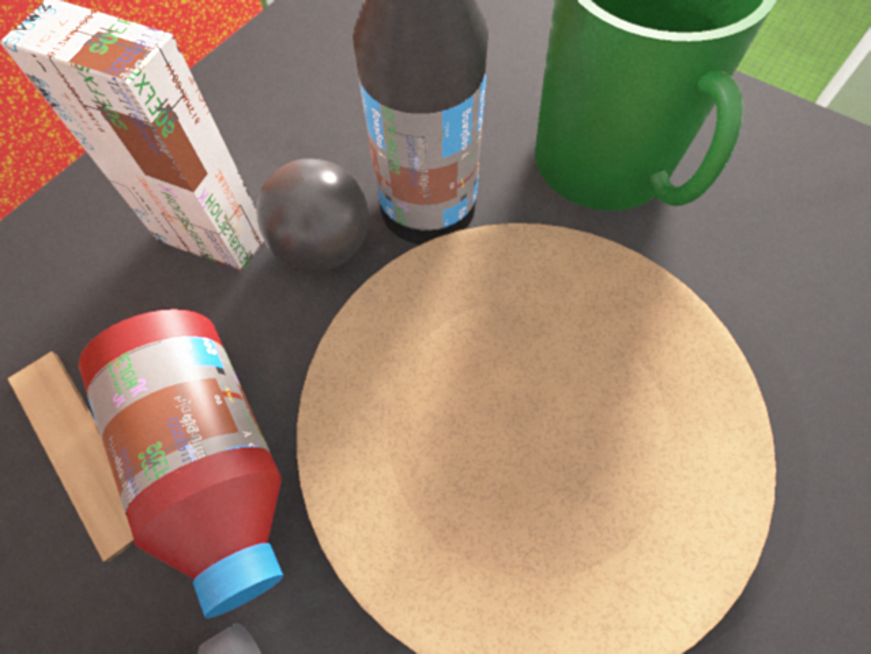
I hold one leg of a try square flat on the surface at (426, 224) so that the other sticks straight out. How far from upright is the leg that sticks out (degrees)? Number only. 90
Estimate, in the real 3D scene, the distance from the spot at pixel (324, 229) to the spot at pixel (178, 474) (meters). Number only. 0.12
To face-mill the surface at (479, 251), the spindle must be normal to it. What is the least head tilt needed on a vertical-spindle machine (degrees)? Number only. 21
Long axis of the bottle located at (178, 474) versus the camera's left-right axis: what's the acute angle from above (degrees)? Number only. 60
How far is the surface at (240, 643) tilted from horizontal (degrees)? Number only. 90
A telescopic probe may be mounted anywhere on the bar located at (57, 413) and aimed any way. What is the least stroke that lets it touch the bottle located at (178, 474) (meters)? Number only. 0.01
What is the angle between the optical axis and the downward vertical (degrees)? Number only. 26
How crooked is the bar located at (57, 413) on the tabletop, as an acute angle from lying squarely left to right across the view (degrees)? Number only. 51
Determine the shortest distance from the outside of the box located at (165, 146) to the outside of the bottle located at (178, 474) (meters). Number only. 0.04
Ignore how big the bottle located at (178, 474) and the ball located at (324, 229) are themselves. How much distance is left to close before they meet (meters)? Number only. 0.05
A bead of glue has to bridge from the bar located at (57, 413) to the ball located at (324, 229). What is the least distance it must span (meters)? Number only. 0.12
